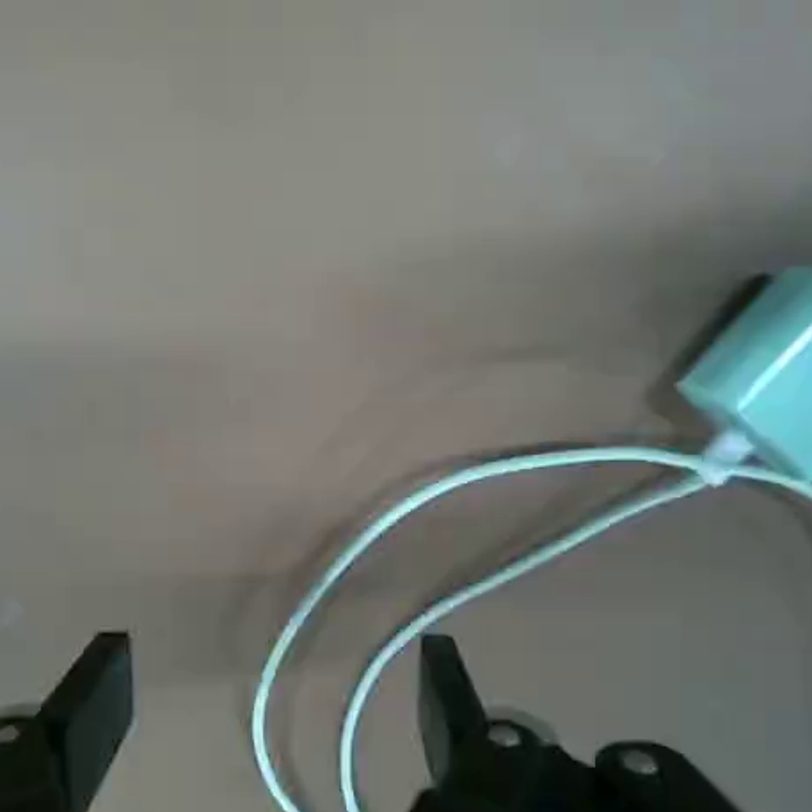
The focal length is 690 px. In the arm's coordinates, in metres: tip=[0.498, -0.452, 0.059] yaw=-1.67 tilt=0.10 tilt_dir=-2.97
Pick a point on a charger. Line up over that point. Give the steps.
Charger: pixel (786, 381)
Going straight down, the gripper lands at: (285, 552)
Gap right in the picture ≈ 0.137 m
Gap up in the picture ≈ 0.056 m
Picture right, in the arm's axes = (cos(yaw), sin(yaw)) = (cos(-1.67), sin(-1.67)) = (-0.099, -0.995)
Picture up, in the arm's axes = (-sin(yaw), cos(yaw)) = (0.995, -0.099)
Move = gap right × picture right + gap up × picture up = 0.137 × (-0.099, -0.995) + 0.056 × (0.995, -0.099) = (0.042, -0.142) m
Target = tip + move = (0.498, -0.452) + (0.042, -0.142) = (0.540, -0.594) m
Length of the move = √(0.042² + (-0.142)²) = 0.148 m
Lined up before the move (within 0.02 m)? 0.148 ≥ 0.02, so no
